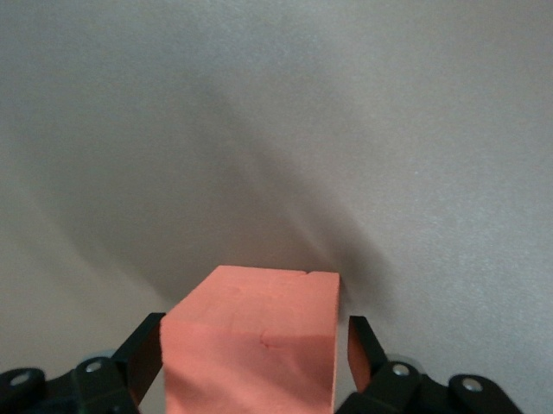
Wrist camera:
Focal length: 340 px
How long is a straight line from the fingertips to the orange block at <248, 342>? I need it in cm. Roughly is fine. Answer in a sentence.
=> I estimate 6 cm.
